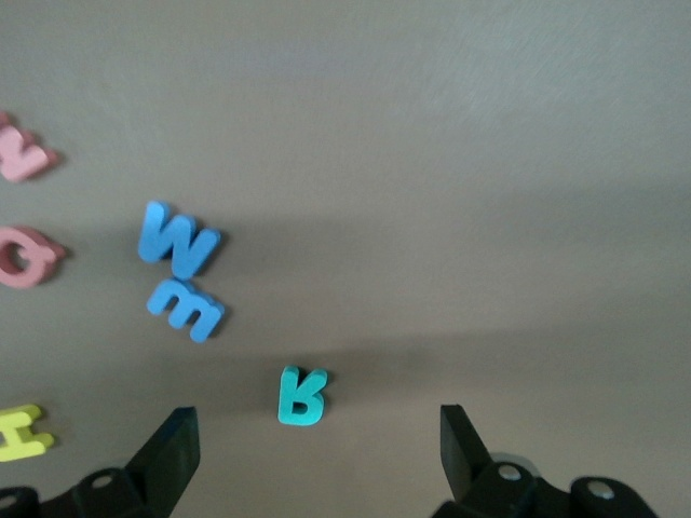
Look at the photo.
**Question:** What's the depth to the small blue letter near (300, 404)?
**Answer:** Somewhere near 24.4 centimeters.

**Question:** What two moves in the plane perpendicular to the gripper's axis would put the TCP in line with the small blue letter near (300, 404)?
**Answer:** The gripper should go 1.6 centimeters to the left and 3.3 centimeters down.

